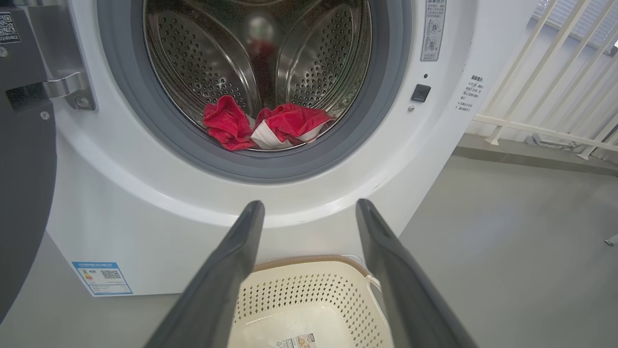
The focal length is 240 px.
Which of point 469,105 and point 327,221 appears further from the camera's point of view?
point 327,221

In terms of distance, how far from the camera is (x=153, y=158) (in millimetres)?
291

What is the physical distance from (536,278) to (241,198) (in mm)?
883

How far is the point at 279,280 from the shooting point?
0.449 m

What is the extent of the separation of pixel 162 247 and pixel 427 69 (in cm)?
45.8

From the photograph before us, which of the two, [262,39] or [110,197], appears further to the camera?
[262,39]

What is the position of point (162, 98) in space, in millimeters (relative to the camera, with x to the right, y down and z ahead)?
(-174, -83, 281)

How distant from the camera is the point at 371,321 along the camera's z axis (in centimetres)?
41.7

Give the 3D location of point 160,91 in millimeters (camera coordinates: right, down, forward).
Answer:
(-176, -91, 279)

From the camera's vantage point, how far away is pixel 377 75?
0.297 metres

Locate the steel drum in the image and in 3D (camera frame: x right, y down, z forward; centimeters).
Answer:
[264, 74], at (-10.8, -23.2, 59.3)

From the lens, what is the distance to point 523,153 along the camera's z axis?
1.284 m

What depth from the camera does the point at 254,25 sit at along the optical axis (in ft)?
1.741

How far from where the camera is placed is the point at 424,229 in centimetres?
75.7

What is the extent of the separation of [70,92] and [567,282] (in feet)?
3.911

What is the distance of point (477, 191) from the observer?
39.37 inches

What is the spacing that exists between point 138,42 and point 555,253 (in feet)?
4.034

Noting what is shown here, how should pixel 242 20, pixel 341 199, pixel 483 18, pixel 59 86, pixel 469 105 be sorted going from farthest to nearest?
pixel 242 20 → pixel 341 199 → pixel 469 105 → pixel 483 18 → pixel 59 86
